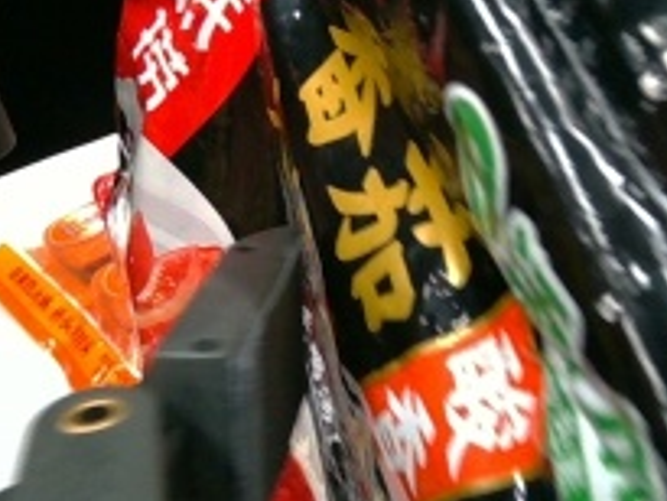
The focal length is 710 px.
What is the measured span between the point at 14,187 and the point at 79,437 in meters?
0.469

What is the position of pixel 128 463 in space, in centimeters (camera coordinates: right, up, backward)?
(-1.7, -1.8, -6.4)

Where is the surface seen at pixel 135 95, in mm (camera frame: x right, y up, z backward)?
(-42, 34, -158)

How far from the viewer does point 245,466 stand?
7.5 centimetres

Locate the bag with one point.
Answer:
(408, 213)

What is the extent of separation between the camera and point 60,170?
50.4 cm

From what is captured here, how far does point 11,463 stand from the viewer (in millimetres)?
315

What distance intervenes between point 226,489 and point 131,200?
105 millimetres

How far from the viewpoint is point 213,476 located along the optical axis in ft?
0.247

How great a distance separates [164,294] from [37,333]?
23.0 centimetres

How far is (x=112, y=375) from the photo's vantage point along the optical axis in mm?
326

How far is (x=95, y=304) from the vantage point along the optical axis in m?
0.359

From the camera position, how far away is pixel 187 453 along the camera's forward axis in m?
0.075

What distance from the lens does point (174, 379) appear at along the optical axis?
0.076m
